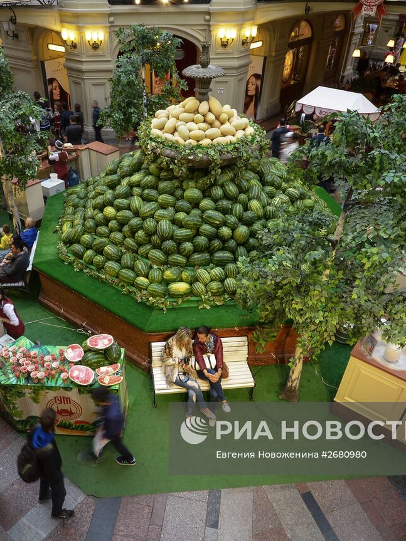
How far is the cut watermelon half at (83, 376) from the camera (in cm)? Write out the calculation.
Edge pixels: (68, 375), (95, 375)
Actual span: about 35.8 cm
Apparent span = 95 - 68 = 27 px
Focal length: about 440 px
Distance = focal length * actual span / apparent span = 440 * 35.8 / 27 = 583.4 cm
